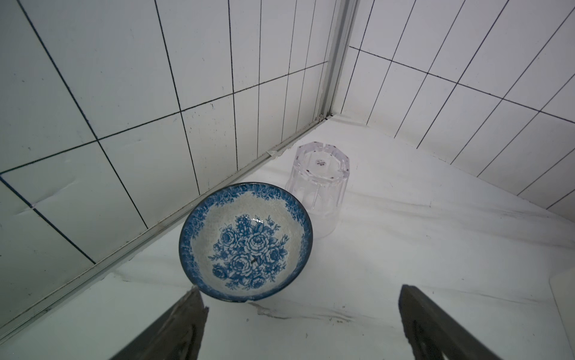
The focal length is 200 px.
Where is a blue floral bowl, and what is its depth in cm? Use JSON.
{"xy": [246, 243], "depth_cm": 23.2}
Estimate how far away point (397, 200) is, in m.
0.326
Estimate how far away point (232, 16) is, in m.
0.253
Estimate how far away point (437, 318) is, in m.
0.071
